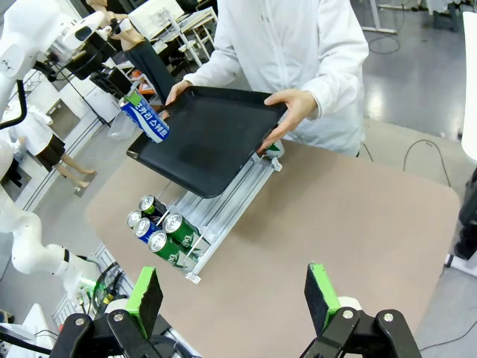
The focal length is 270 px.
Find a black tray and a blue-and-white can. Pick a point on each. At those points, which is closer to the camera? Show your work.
Black tray: pixel (219, 126), depth: about 64.8 cm
Blue-and-white can: pixel (135, 104), depth: about 51.5 cm
Comparison: 51.5 < 64.8
Closer to the camera: blue-and-white can
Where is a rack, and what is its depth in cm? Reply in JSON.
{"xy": [214, 215], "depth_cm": 72.0}
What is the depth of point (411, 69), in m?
1.98
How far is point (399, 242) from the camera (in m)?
0.48
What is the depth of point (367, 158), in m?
1.66
